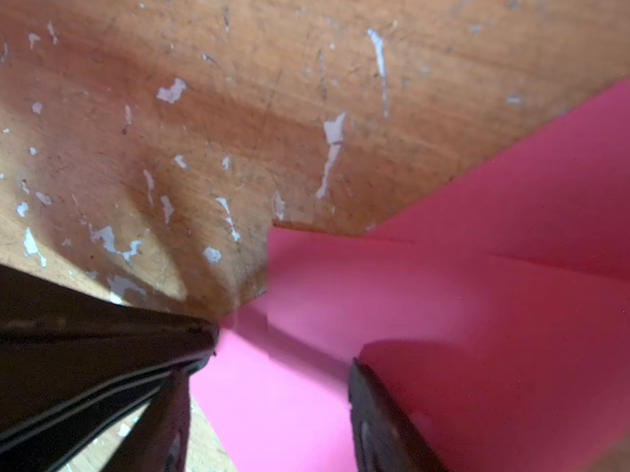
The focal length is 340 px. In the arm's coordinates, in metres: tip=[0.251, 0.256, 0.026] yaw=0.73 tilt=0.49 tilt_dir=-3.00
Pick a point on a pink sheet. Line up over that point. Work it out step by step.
Pink sheet: pixel (588, 199)
Where the gripper would land: (287, 359)
Gap right in the picture: about 0.065 m
Gap up in the picture: about 0.055 m
Picture right, in the arm's axes = (cos(yaw), sin(yaw)) = (cos(0.73), sin(0.73)) = (0.745, 0.667)
Picture up, in the arm's axes = (-sin(yaw), cos(yaw)) = (-0.667, 0.745)
Move = gap right * picture right + gap up * picture up = 0.065 * (0.745, 0.667) + 0.055 * (-0.667, 0.745) = (0.012, 0.084) m
Goal = tip + move = (0.251, 0.256) + (0.012, 0.084) = (0.263, 0.340) m
Distance to move = sqrt(0.012^2 + 0.084^2) = 0.085 m
Lined up to begin with (within 0.02 m)? 0.085 >= 0.02, so no
